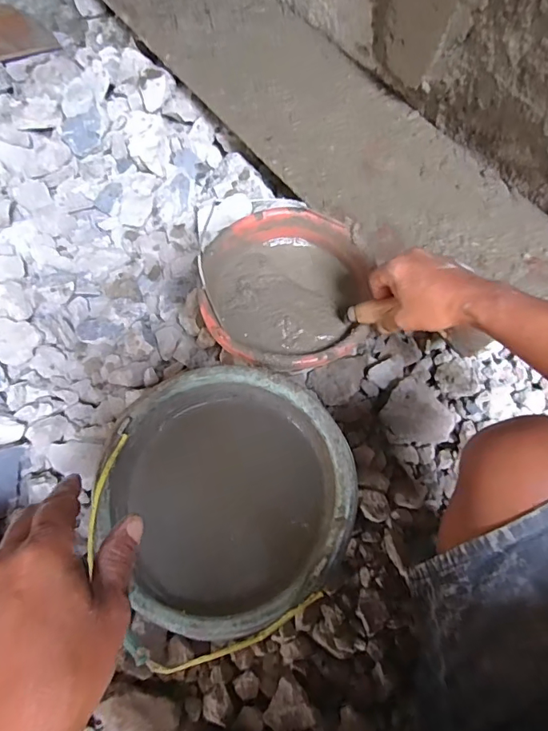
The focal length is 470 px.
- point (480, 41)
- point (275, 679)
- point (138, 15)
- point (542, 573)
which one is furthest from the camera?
point (138, 15)

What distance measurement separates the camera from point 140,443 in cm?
55.7

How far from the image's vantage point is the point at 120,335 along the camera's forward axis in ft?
2.624

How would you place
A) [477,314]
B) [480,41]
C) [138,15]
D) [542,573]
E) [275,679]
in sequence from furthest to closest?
[138,15]
[480,41]
[275,679]
[477,314]
[542,573]

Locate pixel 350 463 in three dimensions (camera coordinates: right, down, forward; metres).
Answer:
(0.084, 0.108, 0.513)

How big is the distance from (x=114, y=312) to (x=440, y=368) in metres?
0.559

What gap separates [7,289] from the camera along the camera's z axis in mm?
834

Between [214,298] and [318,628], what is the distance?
0.477 m

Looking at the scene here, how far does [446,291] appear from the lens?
18.66 inches

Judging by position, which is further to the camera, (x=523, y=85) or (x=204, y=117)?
(x=204, y=117)

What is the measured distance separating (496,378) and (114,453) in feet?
1.884

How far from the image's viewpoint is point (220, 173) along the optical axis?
3.225ft

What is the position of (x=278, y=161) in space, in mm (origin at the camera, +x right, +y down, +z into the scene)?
(8, -382, 873)

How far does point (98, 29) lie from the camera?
3.894 ft

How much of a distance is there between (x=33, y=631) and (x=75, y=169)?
3.405 feet

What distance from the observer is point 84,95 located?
1093 mm

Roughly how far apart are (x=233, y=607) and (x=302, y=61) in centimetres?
103.8

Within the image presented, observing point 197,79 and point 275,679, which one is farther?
point 197,79

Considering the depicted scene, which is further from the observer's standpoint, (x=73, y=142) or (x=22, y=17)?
(x=22, y=17)

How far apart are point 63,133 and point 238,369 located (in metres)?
0.835

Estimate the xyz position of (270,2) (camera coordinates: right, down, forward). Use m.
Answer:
(-0.008, -0.825, 1.062)

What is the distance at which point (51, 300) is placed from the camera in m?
0.843

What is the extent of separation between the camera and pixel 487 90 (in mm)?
744
